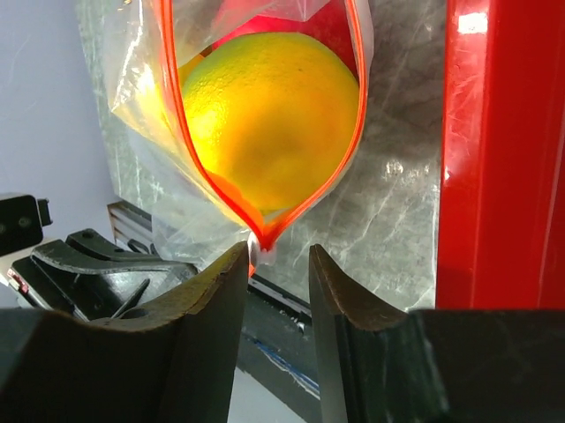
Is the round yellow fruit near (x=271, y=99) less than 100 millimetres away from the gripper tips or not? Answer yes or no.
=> Yes.
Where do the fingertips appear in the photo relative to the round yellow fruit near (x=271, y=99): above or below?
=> Below.
